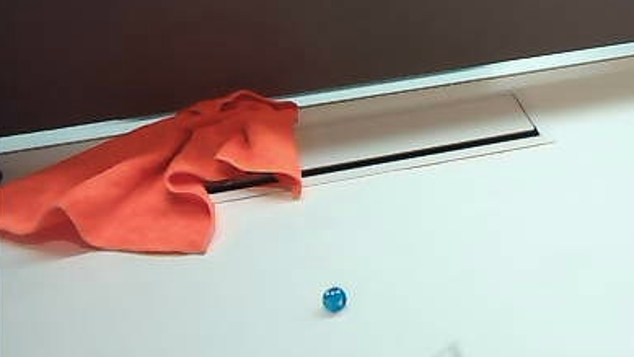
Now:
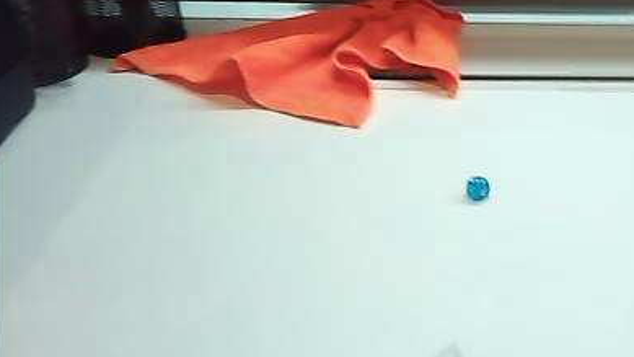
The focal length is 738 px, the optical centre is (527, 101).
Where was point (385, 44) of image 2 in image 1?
[218, 155]
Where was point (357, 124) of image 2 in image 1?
[202, 249]
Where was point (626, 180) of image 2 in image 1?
[474, 257]
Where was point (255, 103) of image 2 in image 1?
[89, 246]
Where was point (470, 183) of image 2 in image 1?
[325, 295]
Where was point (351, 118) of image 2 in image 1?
[194, 244]
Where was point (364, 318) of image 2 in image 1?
out of view
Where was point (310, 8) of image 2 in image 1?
[134, 124]
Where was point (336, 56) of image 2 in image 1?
[168, 178]
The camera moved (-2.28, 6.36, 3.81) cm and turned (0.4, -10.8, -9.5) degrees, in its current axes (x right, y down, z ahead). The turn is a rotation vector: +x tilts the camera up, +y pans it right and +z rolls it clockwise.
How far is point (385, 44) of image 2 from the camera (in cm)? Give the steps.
Same point in image 1: (218, 155)
Lens distortion: small
With the camera's turn undone = (218, 155) rotated by (-0.4, 10.8, 9.5) degrees = (366, 119)
Shift in y = 119 − 44 = 75 px
Pixels from centre = 119 − 101 = 18 px
Depth = (focal length × move down − pixels from centre × move ahead) / shift = (738 × 6.36 − 18 × 3.81) / 75 = (4693.68 − 68.58) / 75 = 4625.1 / 75 = 61.7 cm
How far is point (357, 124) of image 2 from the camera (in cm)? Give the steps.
Same point in image 1: (202, 249)
Lens distortion: small
With the camera's turn undone = (202, 249) rotated by (-0.4, 10.8, 9.5) degrees = (338, 204)
Shift in y = 204 − 124 = 80 px
Pixels from centre = 204 − 101 = 103 px
Depth = (focal length × move down − pixels from centre × move ahead) / shift = (738 × 6.36 − 103 × 3.81) / 80 = (4693.68 − 392.43) / 80 = 4301.25 / 80 = 53.8 cm
